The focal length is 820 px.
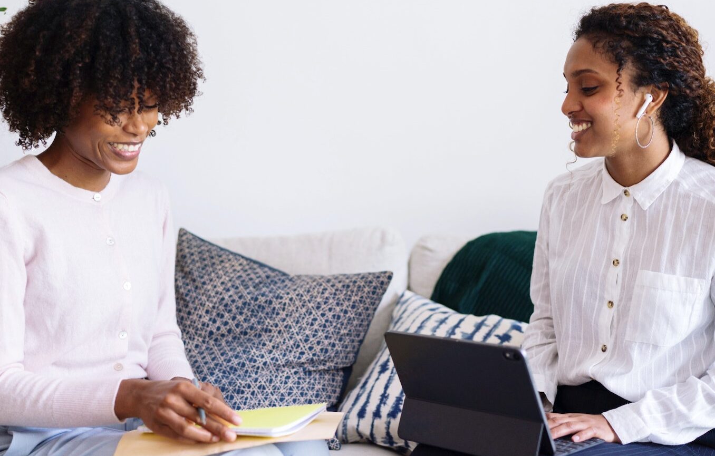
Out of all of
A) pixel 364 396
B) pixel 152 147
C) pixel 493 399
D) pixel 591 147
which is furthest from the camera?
pixel 152 147

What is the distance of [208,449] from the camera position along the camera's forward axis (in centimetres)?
115

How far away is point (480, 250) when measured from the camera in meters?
2.03

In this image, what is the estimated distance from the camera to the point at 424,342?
3.88 ft

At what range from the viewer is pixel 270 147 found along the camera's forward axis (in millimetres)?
2269

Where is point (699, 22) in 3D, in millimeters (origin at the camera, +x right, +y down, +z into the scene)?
(963, -579, 2273)

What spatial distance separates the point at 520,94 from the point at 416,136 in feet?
1.03

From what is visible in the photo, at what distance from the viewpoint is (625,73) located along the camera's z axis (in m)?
1.37

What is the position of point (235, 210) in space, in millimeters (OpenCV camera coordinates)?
(-338, -49, 2291)

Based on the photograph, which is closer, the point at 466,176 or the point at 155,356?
the point at 155,356

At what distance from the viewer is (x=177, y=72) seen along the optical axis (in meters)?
1.41

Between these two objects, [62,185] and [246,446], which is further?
[62,185]

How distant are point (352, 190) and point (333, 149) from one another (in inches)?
5.0

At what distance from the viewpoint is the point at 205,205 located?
2.28 m

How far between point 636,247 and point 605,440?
334 mm

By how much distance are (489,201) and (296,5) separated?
0.76 meters

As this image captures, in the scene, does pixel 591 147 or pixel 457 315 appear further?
pixel 457 315

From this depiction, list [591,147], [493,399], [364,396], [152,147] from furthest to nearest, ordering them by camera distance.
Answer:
1. [152,147]
2. [364,396]
3. [591,147]
4. [493,399]

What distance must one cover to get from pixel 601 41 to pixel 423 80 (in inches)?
36.3

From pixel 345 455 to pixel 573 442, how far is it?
0.58 meters

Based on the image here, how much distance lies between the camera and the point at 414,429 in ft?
4.29

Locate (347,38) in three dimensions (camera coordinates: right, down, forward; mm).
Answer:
(-28, -521, 2252)

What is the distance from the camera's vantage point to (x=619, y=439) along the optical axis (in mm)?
1276
